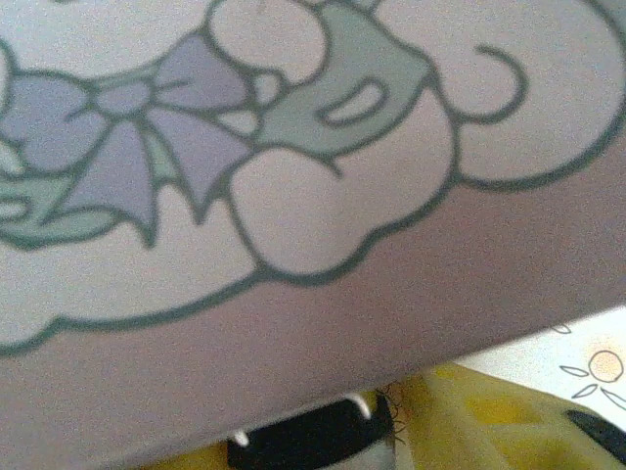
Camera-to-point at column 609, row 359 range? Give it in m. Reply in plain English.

It's 0.097 m away.

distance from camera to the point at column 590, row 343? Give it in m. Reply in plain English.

Estimated at 0.098 m.

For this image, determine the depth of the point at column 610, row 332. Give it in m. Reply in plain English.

I'd estimate 0.098 m.

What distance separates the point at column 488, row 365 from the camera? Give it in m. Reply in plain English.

0.097 m or so.

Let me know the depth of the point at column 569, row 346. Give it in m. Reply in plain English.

The camera is 0.098 m from the point at column 569, row 346.

